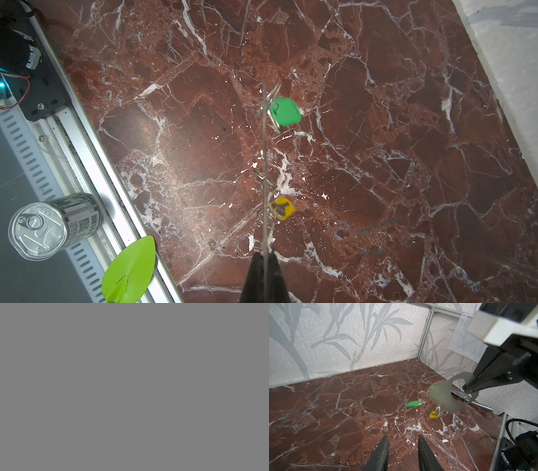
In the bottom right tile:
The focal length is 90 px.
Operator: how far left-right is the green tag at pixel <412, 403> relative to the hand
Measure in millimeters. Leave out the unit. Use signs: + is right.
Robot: 53
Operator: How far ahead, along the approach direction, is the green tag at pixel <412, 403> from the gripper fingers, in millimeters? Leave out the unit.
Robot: 314
